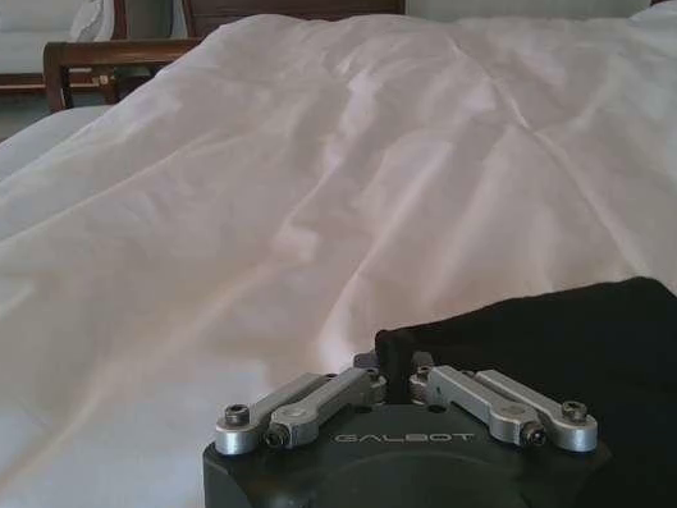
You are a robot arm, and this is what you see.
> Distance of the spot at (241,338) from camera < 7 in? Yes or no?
No
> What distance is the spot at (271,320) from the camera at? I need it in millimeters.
Depth: 274 mm.
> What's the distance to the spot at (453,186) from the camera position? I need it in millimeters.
It's roughly 389 mm from the lens.
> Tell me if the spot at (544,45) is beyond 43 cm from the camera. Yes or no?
Yes
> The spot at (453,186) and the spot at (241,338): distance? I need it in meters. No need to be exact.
About 0.21 m.
